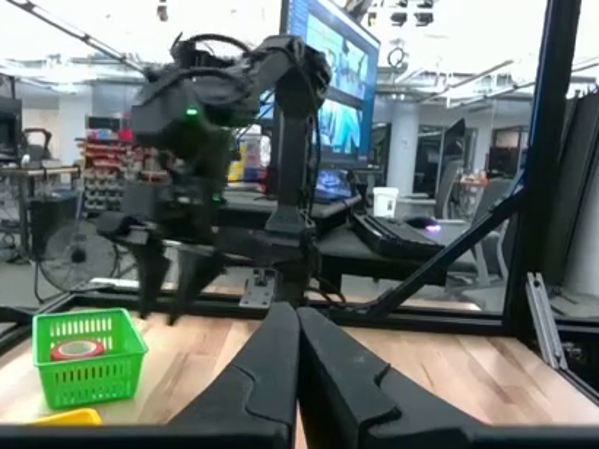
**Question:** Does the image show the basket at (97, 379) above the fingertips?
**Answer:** No.

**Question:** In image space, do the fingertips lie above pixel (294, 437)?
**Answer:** Yes.

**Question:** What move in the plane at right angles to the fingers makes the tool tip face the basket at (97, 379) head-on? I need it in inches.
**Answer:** Along its own axes, the gripper should go toward the basket at (97, 379) by 7 inches to the left and 9 inches down.

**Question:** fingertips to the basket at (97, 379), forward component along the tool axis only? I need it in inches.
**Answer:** In the pointing direction, the distance still to close between the jaws and the basket at (97, 379) is 12 inches.

